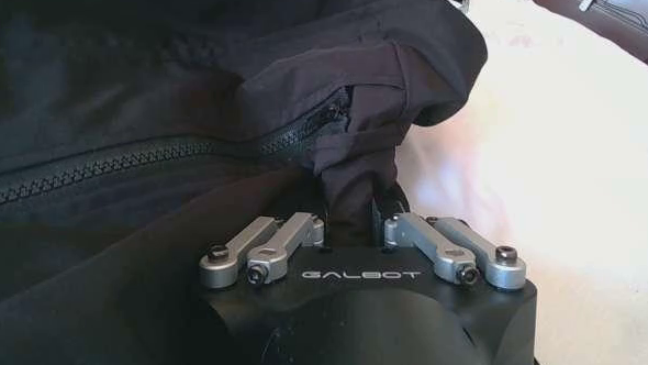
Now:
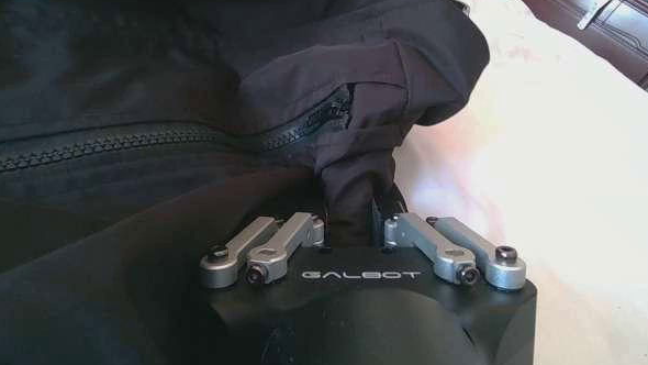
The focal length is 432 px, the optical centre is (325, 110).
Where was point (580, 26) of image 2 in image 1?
[582, 8]
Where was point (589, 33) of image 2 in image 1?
[591, 14]
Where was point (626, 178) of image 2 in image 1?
[636, 158]
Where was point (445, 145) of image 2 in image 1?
[447, 140]
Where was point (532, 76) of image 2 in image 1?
[533, 63]
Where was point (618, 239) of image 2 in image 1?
[631, 221]
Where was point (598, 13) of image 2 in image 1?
out of view
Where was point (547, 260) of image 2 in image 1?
[558, 247]
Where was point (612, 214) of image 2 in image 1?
[623, 196]
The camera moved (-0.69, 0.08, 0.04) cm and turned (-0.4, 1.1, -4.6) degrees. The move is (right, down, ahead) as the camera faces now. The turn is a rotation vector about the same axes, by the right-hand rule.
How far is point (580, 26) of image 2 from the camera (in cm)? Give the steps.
Same point in image 1: (582, 8)
Lens distortion: small
Corrected for the turn = (582, 8) rotated by (0.4, -1.1, 4.6) degrees = (579, 26)
Shift in x = 579 - 580 = -1 px, too small to triangulate
Depth: about 255.0 cm
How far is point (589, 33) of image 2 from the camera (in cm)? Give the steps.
Same point in image 1: (591, 14)
Lens distortion: small
Corrected for the turn = (591, 14) rotated by (0.4, -1.1, 4.6) degrees = (587, 33)
Shift in x = 587 - 589 = -2 px, too small to triangulate
Depth: about 255.0 cm
